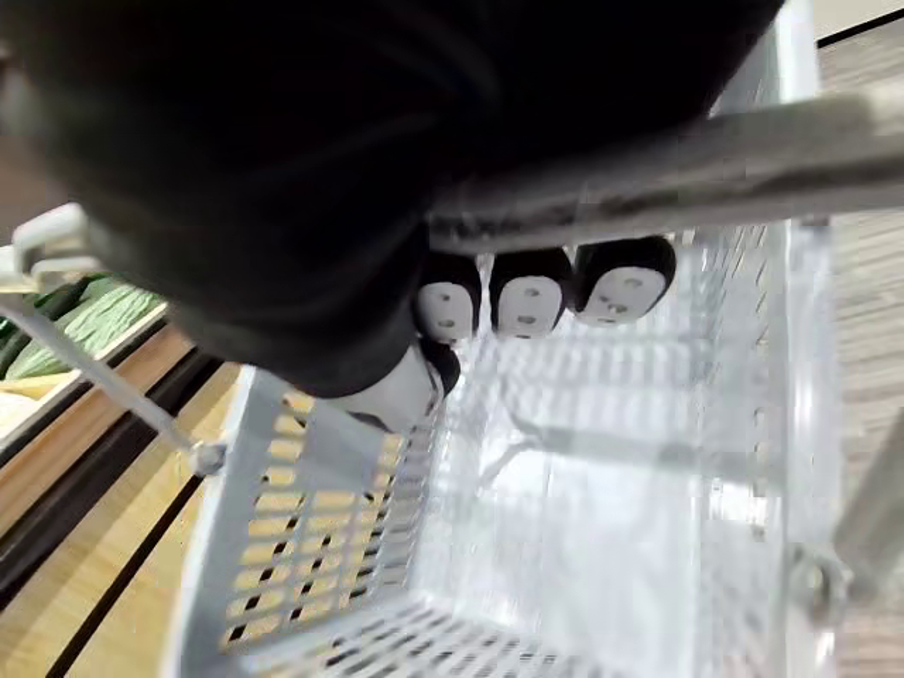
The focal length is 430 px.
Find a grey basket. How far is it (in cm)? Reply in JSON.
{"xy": [601, 504], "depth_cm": 29.5}
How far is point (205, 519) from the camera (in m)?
0.209
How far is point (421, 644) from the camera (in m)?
0.263
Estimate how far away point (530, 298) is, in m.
0.091
